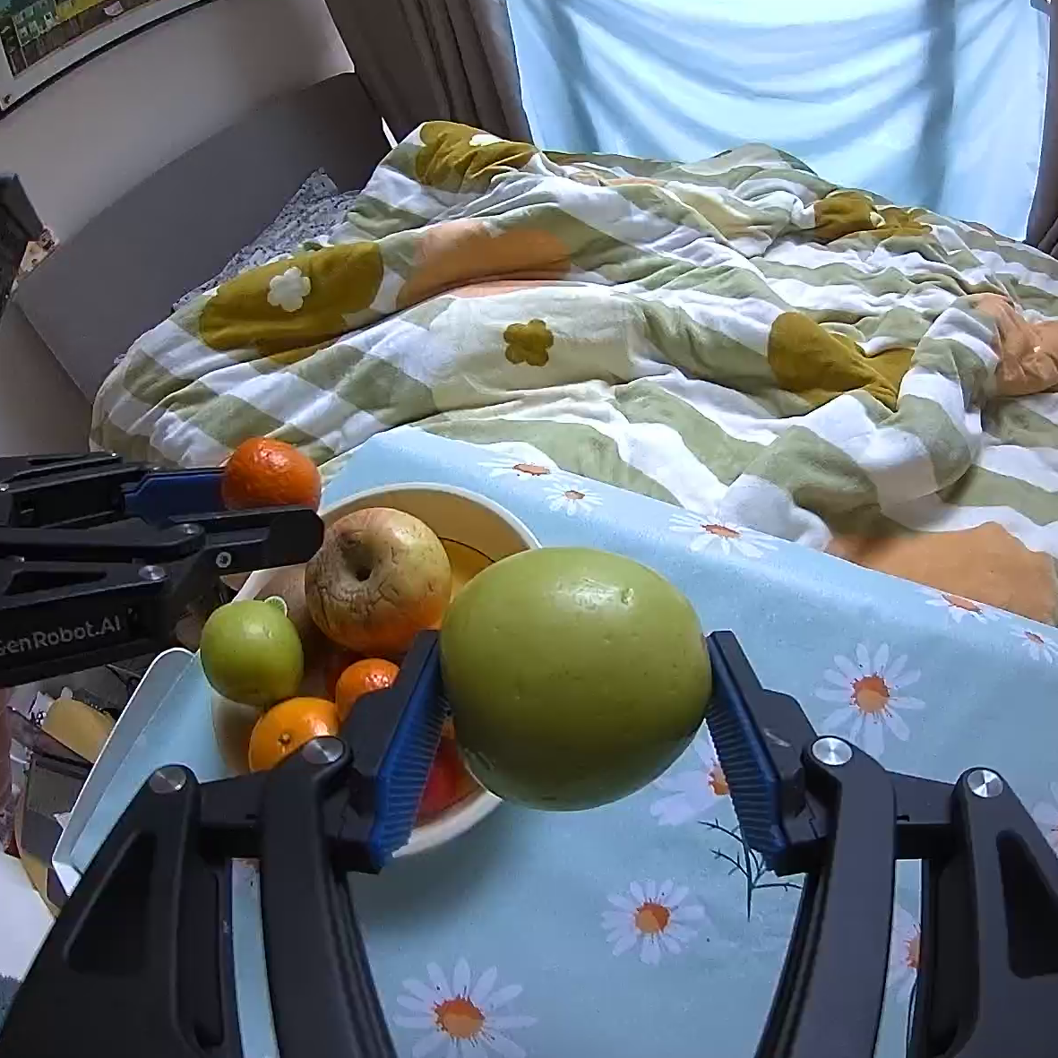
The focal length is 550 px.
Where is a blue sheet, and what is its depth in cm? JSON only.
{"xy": [916, 109], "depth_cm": 80.6}
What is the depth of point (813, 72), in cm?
86.3
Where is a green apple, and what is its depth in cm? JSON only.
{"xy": [572, 655], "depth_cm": 9.4}
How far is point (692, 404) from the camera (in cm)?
59.5
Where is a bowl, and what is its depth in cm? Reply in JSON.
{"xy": [473, 526], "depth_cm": 28.9}
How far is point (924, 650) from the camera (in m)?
0.225
